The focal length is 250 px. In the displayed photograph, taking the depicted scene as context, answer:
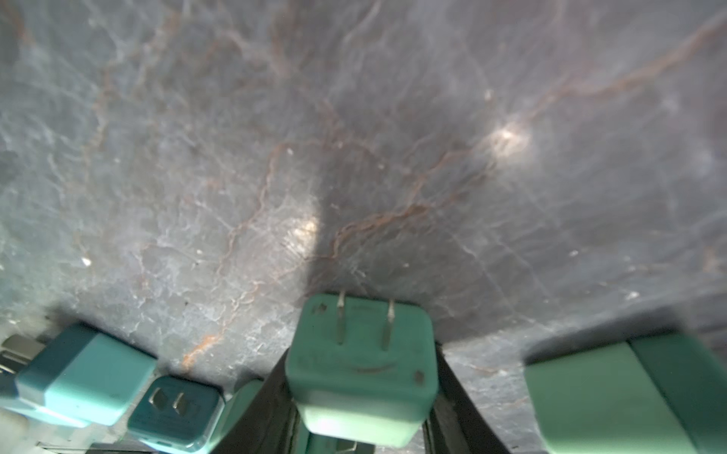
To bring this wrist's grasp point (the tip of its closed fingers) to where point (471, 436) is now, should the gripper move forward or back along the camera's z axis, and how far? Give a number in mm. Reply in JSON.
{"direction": "back", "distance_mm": 33}

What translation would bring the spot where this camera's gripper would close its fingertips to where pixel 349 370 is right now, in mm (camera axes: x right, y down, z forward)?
(-3, -12, -23)

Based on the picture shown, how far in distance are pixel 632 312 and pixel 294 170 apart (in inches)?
4.05

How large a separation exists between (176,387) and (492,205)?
19.0 cm

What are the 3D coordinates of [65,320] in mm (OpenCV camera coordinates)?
(-153, 48, 132)

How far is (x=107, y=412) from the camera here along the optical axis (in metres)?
0.125

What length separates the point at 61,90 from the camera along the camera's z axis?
0.198 ft

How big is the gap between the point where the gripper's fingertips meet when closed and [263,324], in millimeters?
43

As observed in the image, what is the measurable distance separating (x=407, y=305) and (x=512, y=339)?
0.039 m

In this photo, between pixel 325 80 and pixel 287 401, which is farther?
pixel 287 401

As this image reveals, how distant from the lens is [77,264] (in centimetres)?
10.1

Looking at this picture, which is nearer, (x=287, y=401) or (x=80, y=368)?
(x=287, y=401)

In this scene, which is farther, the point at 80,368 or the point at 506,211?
the point at 80,368

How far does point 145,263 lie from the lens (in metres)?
0.094

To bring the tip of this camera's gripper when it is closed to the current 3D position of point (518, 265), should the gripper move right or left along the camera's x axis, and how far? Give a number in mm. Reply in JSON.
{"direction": "right", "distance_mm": 43}

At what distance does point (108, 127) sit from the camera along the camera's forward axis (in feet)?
0.210

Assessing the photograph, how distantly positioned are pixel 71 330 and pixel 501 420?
0.717 feet

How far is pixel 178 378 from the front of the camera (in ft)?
0.505

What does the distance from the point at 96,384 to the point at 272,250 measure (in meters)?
0.125

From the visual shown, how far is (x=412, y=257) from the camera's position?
0.242 ft

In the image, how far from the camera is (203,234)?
8.1 cm

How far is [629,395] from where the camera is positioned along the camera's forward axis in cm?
7.3

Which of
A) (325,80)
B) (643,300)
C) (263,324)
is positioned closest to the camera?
(325,80)

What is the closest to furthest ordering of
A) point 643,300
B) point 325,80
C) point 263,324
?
point 325,80 < point 643,300 < point 263,324

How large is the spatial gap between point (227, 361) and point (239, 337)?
0.029 metres

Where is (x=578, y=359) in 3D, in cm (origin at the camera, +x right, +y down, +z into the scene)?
(7.4, 4.3, 8.6)

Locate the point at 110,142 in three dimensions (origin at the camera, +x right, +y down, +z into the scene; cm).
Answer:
(-6.5, -2.0, 6.6)
